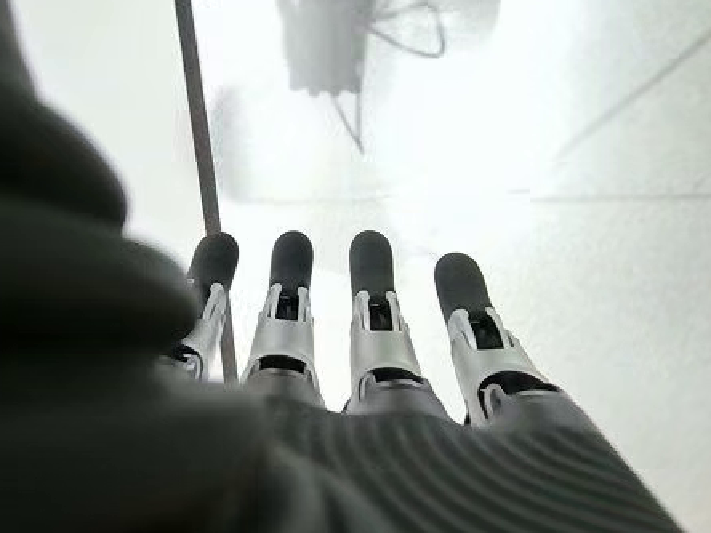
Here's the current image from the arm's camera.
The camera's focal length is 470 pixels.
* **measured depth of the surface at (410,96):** 49.0 centimetres.
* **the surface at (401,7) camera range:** 46.4 centimetres.
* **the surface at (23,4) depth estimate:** 24.1 centimetres.
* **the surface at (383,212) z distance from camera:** 52.9 centimetres.
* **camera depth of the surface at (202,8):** 46.1 centimetres.
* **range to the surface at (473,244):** 53.6 centimetres.
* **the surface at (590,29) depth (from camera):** 47.4 centimetres.
